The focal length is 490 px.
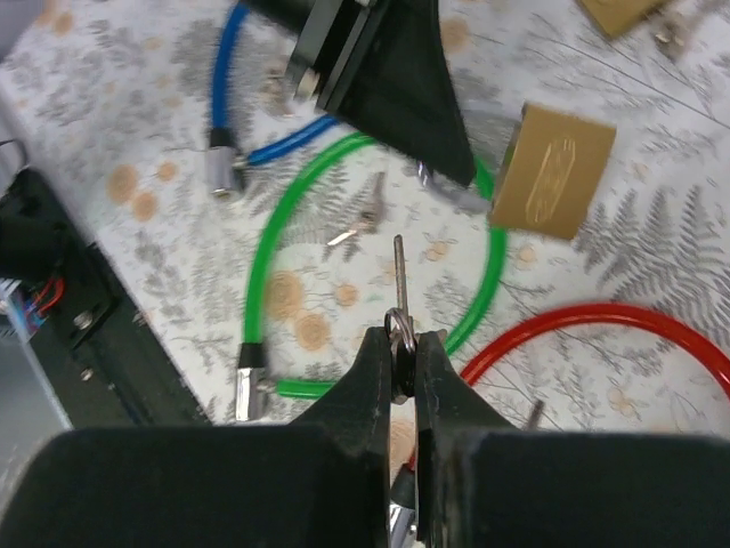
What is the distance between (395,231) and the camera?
1.211ft

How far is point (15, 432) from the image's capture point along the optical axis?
0.500 meters

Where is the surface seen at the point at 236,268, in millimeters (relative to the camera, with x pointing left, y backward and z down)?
(106, -423, -4)

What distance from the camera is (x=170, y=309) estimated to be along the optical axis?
0.446 metres

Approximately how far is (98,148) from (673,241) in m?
0.518

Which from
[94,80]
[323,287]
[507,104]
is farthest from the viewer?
[94,80]

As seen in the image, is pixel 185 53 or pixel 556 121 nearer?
pixel 556 121

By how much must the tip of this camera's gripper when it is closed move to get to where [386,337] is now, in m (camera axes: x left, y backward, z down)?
(0.007, 0.015, -0.003)

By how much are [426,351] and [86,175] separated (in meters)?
0.505

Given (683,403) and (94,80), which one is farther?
(94,80)

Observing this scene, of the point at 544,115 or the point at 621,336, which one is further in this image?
the point at 621,336

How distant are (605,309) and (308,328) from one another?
21.4 cm

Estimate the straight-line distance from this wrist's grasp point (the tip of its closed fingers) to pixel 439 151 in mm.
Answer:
134

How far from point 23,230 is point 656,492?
21.33 inches

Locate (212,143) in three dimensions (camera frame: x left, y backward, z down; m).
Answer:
(0.127, -0.431, -0.110)

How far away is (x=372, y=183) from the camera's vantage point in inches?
15.07

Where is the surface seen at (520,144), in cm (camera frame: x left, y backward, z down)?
(-8.0, -24.7, -6.6)

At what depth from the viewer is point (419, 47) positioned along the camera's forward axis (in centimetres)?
23.0

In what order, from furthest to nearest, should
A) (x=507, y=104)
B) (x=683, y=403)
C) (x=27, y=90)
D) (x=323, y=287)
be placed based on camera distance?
(x=27, y=90) > (x=323, y=287) > (x=507, y=104) > (x=683, y=403)

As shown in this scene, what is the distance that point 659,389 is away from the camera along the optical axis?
28.2cm

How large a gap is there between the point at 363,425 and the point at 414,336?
57mm

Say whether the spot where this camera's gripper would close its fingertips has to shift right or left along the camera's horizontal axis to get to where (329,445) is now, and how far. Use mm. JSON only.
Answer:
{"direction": "left", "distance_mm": 16}

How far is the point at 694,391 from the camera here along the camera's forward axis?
274 millimetres

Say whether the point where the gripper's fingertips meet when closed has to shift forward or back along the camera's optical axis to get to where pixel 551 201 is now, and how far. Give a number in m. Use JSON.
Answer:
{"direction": "forward", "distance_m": 0.109}

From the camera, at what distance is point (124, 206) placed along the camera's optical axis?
1.598ft

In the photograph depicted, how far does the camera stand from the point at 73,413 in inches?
18.53

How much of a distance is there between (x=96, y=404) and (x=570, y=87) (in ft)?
1.552
